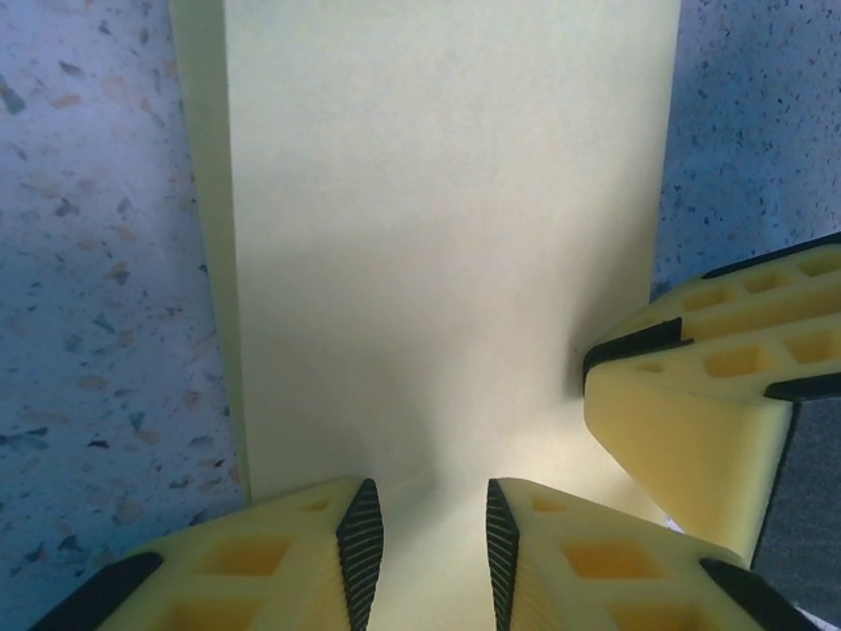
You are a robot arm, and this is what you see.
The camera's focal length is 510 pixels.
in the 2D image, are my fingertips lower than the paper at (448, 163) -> Yes.
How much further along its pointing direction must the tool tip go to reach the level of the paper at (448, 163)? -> Approximately 2.8 centimetres.
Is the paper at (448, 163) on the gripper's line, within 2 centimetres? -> No.
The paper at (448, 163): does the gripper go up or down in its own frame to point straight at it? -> Up.
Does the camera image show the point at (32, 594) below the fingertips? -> Yes.
